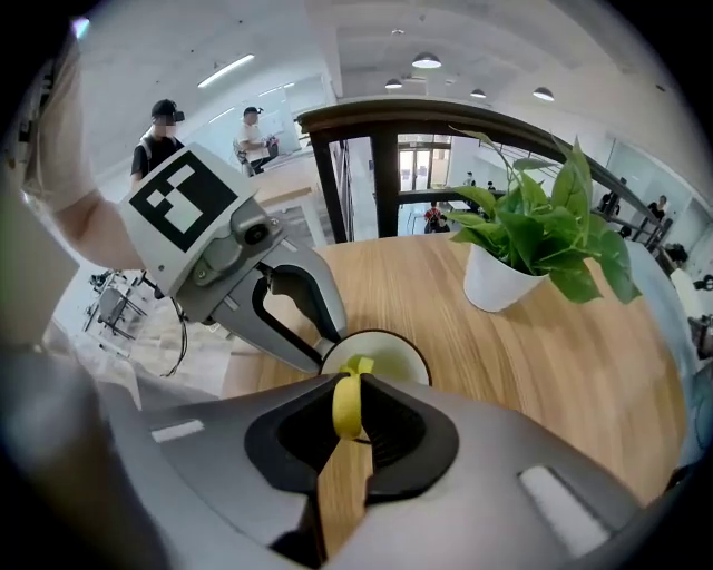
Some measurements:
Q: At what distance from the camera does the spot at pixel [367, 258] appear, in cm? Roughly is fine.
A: 33 cm.
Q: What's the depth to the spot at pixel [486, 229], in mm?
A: 148 mm.
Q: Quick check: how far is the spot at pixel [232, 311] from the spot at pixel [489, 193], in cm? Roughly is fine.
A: 33 cm.
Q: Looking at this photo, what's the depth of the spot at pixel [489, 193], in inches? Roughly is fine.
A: 7 in.
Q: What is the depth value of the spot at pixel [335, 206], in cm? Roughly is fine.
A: 46 cm.
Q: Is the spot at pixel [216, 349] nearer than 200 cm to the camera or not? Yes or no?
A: Yes.
